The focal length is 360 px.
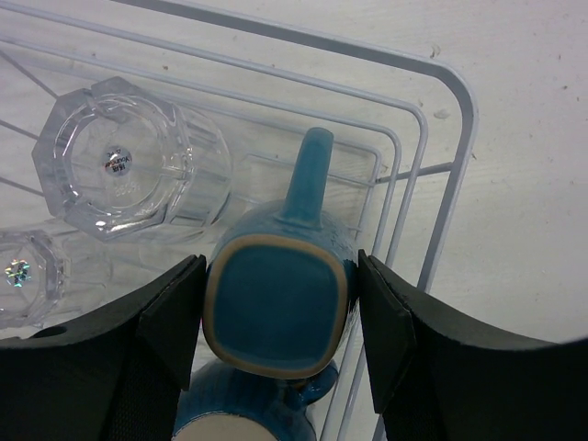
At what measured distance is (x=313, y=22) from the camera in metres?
0.243

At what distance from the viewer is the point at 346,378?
24.4cm

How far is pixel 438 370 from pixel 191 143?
0.122 m

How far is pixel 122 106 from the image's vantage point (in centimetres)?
14.0

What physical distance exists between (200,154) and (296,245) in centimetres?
6.1

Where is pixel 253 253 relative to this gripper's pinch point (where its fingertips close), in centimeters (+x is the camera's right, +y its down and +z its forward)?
(-0.8, -1.4, -2.3)

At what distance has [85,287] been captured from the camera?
0.613 ft

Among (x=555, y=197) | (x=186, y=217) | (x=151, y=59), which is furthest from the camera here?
(x=151, y=59)

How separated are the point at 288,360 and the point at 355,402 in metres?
0.146

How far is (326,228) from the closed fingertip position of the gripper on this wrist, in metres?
0.030

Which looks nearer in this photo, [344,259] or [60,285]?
[344,259]

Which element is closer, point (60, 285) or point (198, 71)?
point (60, 285)

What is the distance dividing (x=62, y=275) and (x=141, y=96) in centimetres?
9.6

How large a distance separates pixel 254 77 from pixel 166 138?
4.99 inches

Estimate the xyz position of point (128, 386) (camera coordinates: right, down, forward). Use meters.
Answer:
(-0.039, 0.037, 0.080)

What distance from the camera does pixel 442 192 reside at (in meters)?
0.238

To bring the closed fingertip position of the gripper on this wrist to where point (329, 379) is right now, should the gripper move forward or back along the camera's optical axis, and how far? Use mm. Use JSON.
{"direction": "forward", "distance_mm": 39}

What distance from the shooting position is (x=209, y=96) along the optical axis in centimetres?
25.0

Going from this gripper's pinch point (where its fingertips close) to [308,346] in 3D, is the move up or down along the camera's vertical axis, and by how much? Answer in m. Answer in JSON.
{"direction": "down", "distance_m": 0.019}

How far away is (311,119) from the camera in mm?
244

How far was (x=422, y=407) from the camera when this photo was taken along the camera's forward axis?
0.072 meters

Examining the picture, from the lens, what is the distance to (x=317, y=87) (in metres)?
0.243

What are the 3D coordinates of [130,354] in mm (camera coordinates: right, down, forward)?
(-39, 30, 82)

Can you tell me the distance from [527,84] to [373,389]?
0.733 ft

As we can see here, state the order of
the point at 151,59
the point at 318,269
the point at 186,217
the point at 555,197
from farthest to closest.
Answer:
the point at 151,59 → the point at 555,197 → the point at 186,217 → the point at 318,269

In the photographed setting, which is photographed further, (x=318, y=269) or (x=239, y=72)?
(x=239, y=72)

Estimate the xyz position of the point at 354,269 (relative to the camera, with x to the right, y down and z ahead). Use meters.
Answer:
(0.021, 0.018, 0.140)
